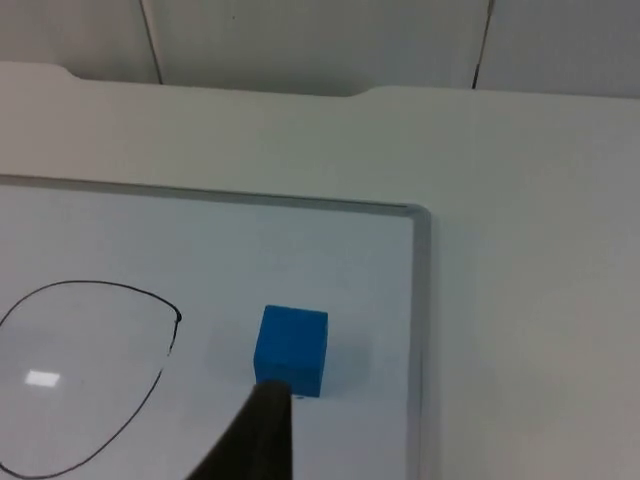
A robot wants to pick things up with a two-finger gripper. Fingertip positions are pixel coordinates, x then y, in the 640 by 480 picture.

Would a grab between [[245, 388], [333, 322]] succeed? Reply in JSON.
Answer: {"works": true}

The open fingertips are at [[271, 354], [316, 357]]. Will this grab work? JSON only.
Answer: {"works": false, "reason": "too_narrow"}

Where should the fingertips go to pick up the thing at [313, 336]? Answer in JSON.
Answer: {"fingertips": [[248, 350], [339, 361]]}

